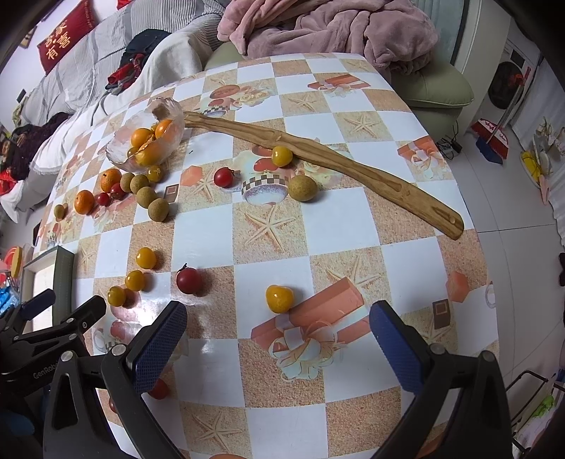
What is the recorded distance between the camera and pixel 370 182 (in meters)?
0.193

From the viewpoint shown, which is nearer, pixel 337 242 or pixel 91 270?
pixel 337 242

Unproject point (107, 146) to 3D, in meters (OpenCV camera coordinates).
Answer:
(-0.245, -0.136, 0.218)

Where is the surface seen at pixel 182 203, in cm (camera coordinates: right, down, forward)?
(-10.5, -4.2, 22.2)

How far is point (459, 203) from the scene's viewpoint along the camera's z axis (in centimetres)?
18.0

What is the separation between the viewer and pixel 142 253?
18.5cm

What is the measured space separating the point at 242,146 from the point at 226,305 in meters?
0.181

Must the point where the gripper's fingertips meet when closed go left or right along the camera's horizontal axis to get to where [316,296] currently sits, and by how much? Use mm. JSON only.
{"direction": "right", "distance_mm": 31}

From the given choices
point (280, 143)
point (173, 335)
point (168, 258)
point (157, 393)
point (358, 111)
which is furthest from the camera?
point (358, 111)

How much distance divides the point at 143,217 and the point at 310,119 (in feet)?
0.798

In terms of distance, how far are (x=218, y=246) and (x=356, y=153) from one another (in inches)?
7.06

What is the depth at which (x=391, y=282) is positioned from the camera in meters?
0.167

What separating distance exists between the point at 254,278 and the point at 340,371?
107mm

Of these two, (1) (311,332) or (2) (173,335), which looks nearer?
(2) (173,335)

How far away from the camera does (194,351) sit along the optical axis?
0.537 ft

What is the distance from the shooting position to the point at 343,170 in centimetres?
20.4

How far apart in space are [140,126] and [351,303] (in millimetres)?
380

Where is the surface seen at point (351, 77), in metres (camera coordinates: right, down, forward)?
(0.129, -0.282, 0.279)

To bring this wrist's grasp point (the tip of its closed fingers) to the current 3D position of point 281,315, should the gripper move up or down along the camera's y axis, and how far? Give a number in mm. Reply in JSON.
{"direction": "down", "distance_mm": 24}

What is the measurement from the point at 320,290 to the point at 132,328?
193 mm

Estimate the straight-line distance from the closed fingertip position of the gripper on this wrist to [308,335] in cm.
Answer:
5.5

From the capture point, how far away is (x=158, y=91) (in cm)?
33.4

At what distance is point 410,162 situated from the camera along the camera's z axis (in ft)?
0.677

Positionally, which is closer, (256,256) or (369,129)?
(256,256)

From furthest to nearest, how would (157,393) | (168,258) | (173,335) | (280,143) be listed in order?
(280,143)
(168,258)
(157,393)
(173,335)

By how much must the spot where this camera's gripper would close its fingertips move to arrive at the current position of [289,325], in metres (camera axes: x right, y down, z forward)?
(0.008, 0.031, 0.036)

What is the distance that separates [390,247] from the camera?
17.8cm
